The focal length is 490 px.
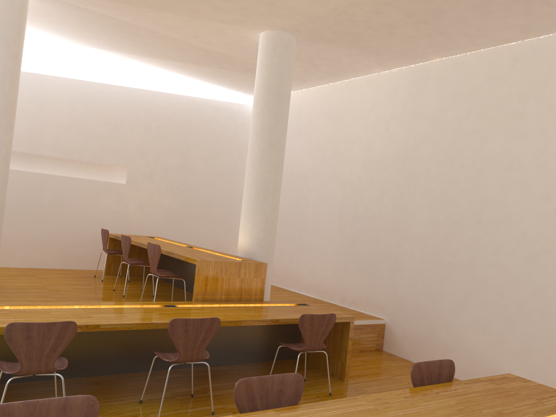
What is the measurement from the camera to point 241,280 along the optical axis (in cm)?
478

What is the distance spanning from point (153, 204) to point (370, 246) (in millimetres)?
3730

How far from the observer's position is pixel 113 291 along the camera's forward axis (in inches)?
229

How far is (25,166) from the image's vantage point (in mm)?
7151

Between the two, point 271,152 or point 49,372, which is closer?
point 49,372

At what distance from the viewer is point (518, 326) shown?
454 centimetres

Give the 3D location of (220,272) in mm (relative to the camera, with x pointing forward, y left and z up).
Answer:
(4655, 546, -612)

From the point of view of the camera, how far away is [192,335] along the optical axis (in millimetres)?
3358

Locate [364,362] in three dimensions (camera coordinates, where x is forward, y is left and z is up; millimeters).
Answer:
(5248, -929, -1660)

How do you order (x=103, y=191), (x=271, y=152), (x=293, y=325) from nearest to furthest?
1. (x=293, y=325)
2. (x=271, y=152)
3. (x=103, y=191)

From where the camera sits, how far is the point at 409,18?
4.72 metres

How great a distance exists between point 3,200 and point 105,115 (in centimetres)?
269

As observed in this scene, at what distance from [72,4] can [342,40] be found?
10.1 ft

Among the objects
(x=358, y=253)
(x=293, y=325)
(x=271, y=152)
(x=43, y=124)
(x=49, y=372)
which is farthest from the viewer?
(x=43, y=124)

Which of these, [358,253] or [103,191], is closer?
[358,253]

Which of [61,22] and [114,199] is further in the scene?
[114,199]

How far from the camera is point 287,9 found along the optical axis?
195 inches

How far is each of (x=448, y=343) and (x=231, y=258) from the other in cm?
247

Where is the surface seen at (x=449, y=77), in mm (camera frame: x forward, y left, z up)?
(5486, -1921, 1473)

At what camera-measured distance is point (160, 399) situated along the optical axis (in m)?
3.66

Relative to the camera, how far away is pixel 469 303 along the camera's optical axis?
499 cm

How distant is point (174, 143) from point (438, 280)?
488cm

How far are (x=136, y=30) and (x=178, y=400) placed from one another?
4515 millimetres
